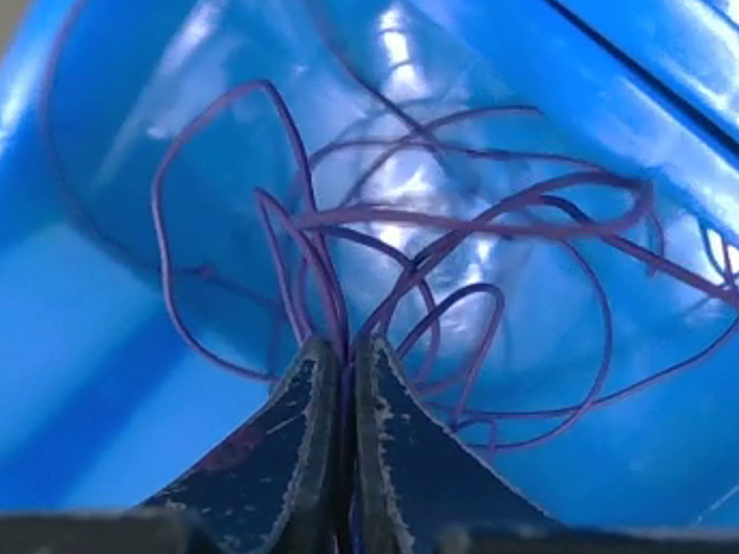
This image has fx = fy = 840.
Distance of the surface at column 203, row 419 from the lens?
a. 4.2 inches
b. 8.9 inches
b. 8.9 inches
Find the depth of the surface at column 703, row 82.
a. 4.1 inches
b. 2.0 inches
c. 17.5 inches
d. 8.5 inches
a. 4.1 inches
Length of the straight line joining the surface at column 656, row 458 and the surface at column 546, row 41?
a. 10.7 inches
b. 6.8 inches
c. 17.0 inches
b. 6.8 inches
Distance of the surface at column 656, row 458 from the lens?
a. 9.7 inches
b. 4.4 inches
a. 9.7 inches
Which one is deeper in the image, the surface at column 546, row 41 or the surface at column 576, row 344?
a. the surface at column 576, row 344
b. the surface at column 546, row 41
a. the surface at column 576, row 344
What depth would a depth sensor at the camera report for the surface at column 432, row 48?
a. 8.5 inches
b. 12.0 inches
a. 8.5 inches
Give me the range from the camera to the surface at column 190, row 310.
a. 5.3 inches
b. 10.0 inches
b. 10.0 inches
